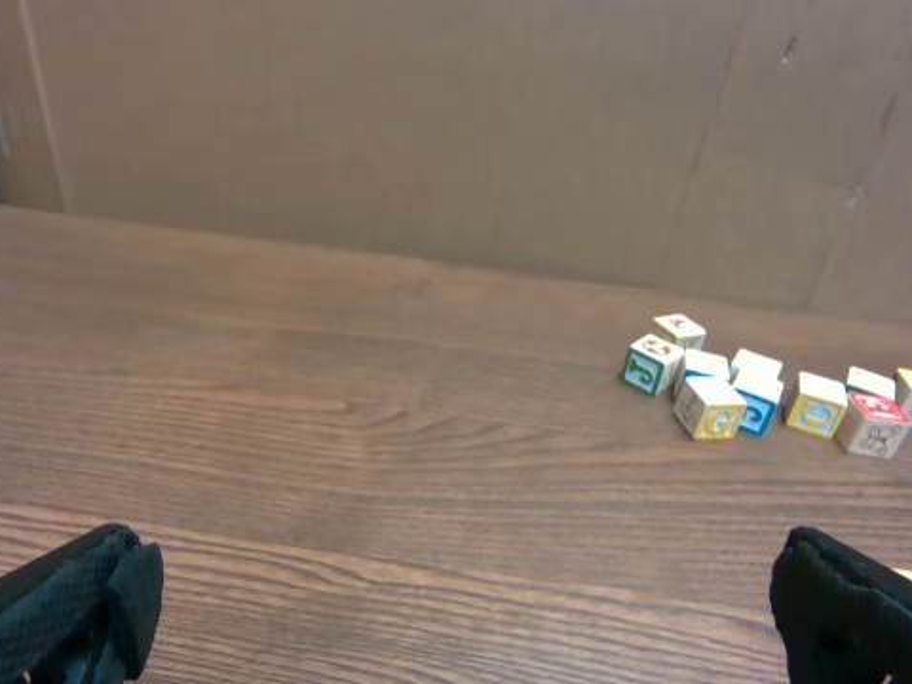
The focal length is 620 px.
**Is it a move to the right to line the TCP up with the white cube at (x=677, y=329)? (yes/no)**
yes

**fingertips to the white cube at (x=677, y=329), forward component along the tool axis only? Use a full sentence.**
The approach depth from the fingertips to the white cube at (x=677, y=329) is about 36 cm.

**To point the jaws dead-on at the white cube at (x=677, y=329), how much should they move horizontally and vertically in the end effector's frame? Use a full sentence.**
To center the white cube at (x=677, y=329) on the tool axis, the gripper moves 18 cm right and 13 cm down.

